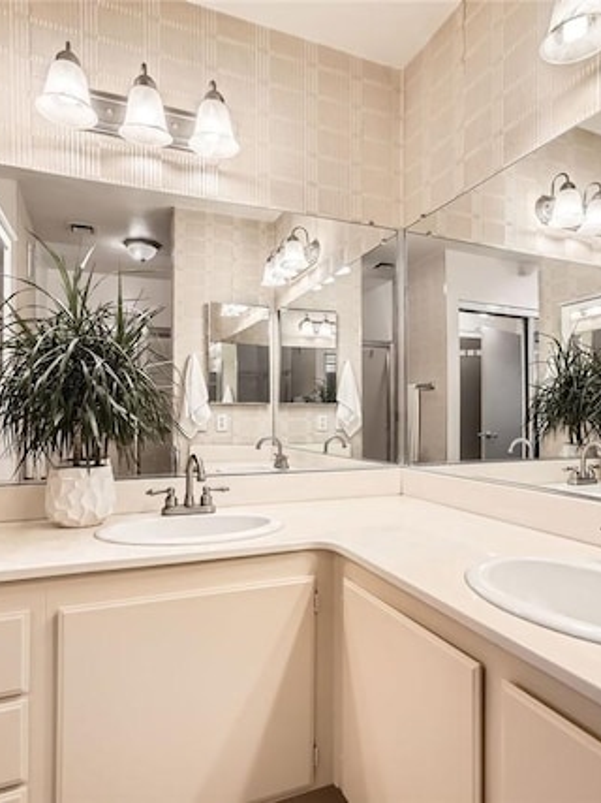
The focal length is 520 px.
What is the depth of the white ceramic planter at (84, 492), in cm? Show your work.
Edge pixels: (45, 495), (115, 495)
Real span ≈ 19.8 cm
Apparent span = 115 - 45 = 70 px
Depth = focal length · real span / apparent span = 520 · 19.8 / 70 = 147.1 cm
